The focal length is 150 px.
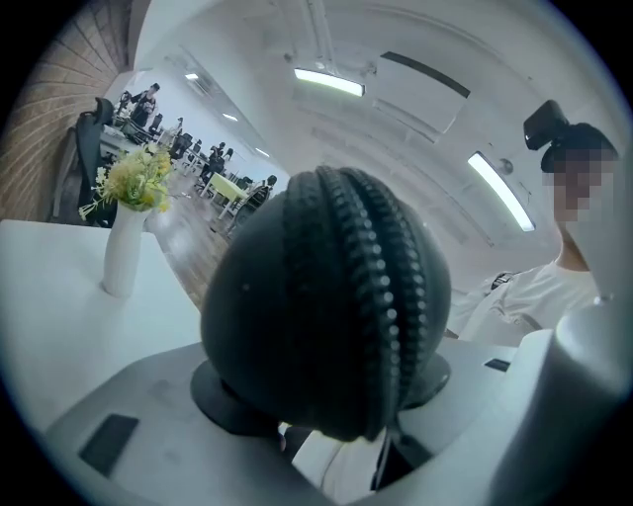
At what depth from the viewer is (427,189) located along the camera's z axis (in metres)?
2.66

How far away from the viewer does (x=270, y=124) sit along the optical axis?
2.68 metres

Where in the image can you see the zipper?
(381,296)

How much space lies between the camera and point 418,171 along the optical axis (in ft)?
8.07

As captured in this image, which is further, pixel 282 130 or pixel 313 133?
pixel 313 133

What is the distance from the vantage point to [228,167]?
131.77 inches

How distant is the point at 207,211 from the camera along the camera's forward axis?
2.73 m

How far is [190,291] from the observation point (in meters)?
1.22

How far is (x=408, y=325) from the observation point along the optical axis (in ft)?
0.22

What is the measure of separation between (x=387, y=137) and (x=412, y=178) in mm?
1019

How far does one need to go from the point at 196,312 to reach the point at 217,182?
3.73m

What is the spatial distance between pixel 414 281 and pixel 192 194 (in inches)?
170.01

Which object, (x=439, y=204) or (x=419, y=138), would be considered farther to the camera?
(x=439, y=204)

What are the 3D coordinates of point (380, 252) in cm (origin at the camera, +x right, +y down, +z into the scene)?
(3.0, 0.0, 7.2)

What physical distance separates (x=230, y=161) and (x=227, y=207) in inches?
57.15

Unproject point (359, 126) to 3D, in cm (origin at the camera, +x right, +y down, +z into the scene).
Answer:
(80.9, -256.2, 249.1)

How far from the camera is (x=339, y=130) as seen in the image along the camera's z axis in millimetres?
2934

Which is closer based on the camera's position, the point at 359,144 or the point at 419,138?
the point at 419,138
